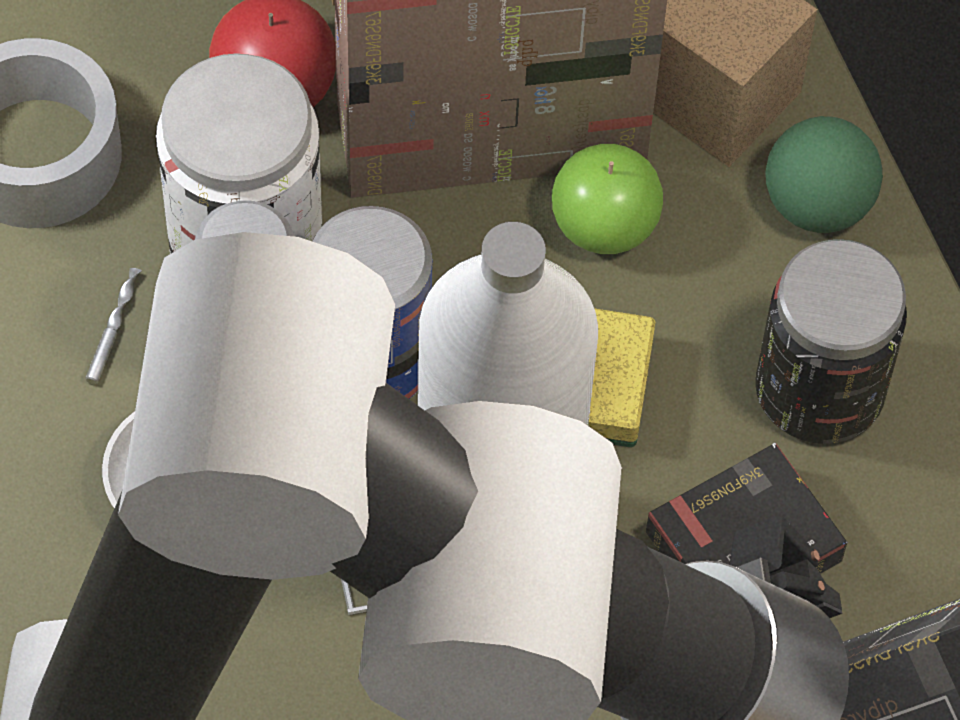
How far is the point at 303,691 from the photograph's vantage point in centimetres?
183.7

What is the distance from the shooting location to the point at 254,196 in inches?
72.42

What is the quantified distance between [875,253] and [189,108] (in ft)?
1.240

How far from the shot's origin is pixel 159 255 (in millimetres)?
1961

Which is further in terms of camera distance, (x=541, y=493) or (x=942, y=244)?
(x=942, y=244)

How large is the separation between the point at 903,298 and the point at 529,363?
27.7cm

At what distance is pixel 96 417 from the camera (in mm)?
1911

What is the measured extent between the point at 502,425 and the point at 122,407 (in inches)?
24.66

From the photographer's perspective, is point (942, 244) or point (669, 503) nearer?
point (669, 503)

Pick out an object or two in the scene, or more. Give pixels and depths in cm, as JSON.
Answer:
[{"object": "jar", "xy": [238, 145], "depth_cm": 183.3}]

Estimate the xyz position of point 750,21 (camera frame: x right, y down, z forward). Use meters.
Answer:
(0.153, -0.192, 1.939)

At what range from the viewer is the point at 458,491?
1307 millimetres

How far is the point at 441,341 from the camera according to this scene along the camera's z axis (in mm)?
1658

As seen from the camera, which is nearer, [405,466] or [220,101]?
[405,466]

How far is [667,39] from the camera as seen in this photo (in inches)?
76.38

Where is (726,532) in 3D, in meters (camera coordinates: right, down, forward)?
(0.134, 0.094, 1.857)

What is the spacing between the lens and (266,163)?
1.828 meters

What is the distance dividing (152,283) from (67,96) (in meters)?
0.131
